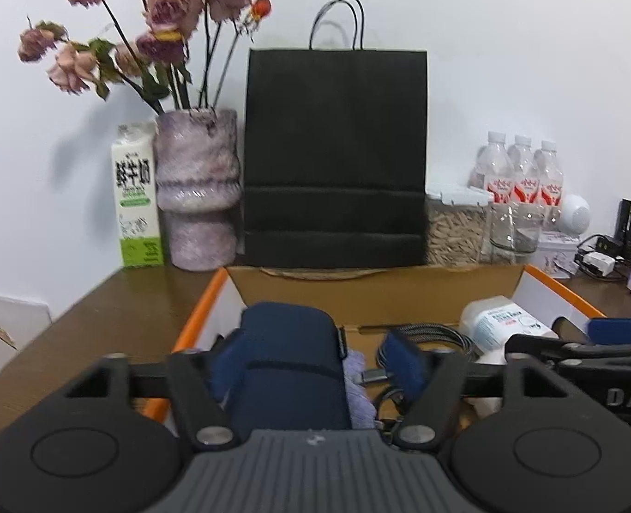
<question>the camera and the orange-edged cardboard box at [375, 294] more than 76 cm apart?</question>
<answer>no</answer>
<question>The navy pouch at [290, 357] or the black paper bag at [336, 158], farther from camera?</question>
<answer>black paper bag</answer>
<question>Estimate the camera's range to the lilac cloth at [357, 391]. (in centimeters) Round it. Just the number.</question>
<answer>23</answer>
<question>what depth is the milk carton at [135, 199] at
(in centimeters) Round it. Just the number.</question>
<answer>49</answer>
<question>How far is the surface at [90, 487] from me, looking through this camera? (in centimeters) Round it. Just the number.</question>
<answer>4</answer>
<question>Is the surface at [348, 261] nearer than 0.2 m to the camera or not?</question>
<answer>no</answer>
